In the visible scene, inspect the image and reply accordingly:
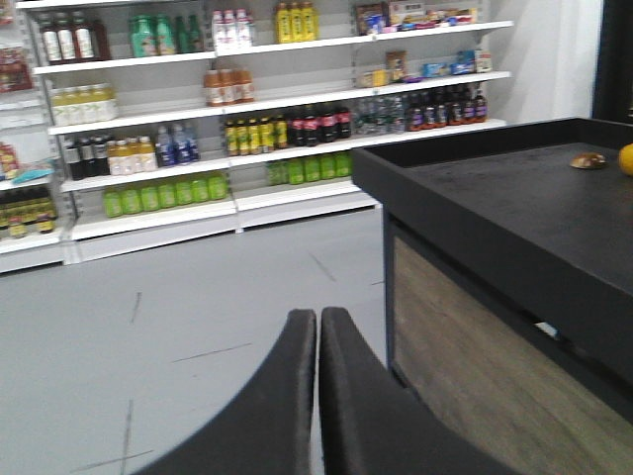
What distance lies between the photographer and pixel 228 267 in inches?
95.39

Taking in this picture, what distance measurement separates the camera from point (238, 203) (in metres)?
2.90

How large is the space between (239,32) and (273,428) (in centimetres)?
283.2

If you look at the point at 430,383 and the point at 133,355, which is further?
the point at 133,355

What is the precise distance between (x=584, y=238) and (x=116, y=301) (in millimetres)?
1940

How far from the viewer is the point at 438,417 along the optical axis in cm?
119.5

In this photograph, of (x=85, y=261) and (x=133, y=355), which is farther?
(x=85, y=261)

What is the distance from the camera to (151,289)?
227.9 cm

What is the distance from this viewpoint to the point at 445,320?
3.536 feet

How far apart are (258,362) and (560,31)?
249.2 centimetres

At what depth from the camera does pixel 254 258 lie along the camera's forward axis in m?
2.50

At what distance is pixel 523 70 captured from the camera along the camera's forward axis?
314.3cm

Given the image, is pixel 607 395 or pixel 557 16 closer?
pixel 607 395

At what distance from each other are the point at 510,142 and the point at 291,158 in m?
1.82

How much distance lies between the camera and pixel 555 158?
50.69 inches

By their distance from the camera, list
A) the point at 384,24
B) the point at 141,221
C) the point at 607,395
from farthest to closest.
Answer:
the point at 384,24, the point at 141,221, the point at 607,395

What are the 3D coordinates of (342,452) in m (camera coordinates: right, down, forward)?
(0.004, 0.033, 0.072)

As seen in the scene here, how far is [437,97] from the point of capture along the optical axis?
3.14 metres

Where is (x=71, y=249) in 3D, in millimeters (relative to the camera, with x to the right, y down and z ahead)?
(-1289, 142, 2635)

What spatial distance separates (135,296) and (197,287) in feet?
0.91

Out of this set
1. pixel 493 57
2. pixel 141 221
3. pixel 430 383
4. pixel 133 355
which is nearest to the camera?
pixel 430 383

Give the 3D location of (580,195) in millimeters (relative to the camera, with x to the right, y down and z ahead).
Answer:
(544, -57, 1008)

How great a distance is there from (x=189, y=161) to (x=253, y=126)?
424 millimetres
